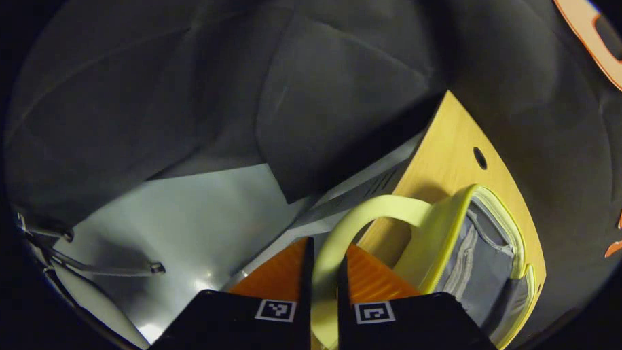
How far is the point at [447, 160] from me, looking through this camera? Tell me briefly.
That's 10.8in.
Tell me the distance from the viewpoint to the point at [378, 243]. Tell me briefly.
Its depth is about 6.4in.
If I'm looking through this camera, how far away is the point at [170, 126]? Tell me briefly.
Roughly 19.5in from the viewpoint.
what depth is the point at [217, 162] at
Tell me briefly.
About 28.4in.
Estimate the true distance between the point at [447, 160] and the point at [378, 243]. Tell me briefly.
8.0in or so.
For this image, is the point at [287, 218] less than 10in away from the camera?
nope
